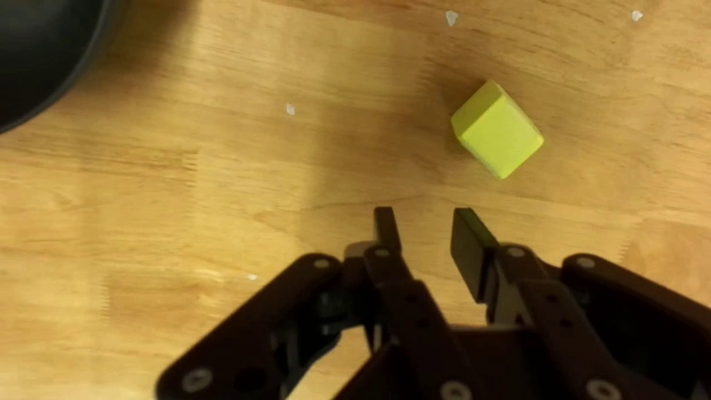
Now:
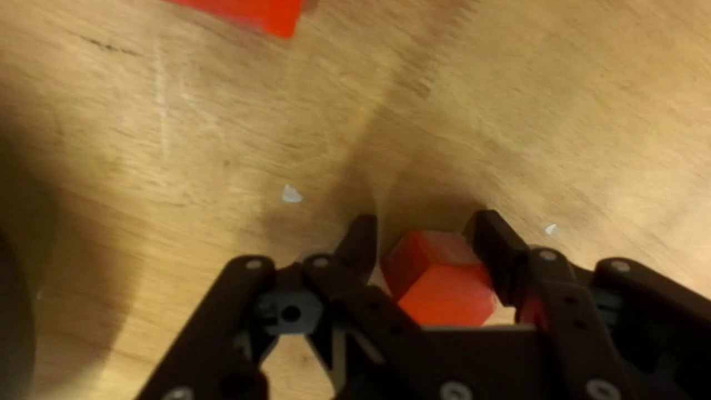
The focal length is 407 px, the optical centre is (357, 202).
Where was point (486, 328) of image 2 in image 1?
on the gripper
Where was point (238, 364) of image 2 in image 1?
on the gripper
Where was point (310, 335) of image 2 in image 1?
on the gripper
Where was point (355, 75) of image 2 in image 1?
out of view
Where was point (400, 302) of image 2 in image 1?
on the gripper
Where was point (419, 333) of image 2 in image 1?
on the gripper
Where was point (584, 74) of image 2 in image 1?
out of view
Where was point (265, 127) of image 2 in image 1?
out of view
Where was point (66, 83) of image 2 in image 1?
out of view
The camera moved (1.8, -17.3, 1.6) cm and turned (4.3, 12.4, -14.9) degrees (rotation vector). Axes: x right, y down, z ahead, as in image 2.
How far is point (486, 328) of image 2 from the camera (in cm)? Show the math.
Same point in image 1: it moves with the camera, so can't triangulate
Estimated depth ≈ 9.6 cm
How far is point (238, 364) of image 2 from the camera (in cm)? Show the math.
Same point in image 1: it moves with the camera, so can't triangulate
Estimated depth ≈ 8.2 cm
